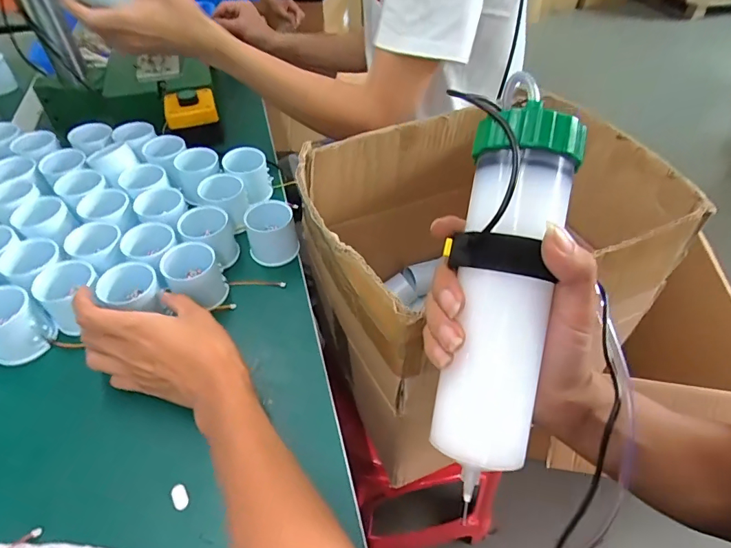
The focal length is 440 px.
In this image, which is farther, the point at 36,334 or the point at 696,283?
the point at 696,283

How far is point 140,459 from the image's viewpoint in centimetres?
34.7

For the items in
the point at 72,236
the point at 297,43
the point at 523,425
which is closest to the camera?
the point at 523,425

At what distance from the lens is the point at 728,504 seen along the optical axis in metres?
0.309

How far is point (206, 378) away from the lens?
0.323 m

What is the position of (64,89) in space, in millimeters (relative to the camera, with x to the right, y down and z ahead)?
(-450, -275, 651)

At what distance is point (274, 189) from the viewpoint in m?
0.576

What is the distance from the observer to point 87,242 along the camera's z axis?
1.493 ft

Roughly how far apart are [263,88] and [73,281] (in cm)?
32.0

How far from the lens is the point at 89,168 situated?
1.710 feet

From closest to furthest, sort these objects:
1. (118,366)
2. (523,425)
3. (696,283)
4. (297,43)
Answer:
(523,425) → (118,366) → (696,283) → (297,43)

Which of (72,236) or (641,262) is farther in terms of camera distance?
(72,236)

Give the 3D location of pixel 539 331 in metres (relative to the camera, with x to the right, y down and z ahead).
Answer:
(0.096, 0.032, 0.239)

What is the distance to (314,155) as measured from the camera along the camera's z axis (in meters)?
0.473

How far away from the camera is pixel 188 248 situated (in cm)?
43.3

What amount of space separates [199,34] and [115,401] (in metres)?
0.397

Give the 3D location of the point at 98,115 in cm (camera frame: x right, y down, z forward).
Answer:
(-40.4, -24.0, 65.9)

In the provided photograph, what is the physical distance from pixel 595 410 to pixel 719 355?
0.602 metres

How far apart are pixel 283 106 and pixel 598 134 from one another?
0.386m

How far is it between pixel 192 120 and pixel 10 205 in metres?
0.240

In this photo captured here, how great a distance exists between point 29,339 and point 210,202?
212 millimetres

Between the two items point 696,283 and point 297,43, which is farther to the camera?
point 297,43

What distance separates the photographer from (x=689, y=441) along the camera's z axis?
0.309 meters
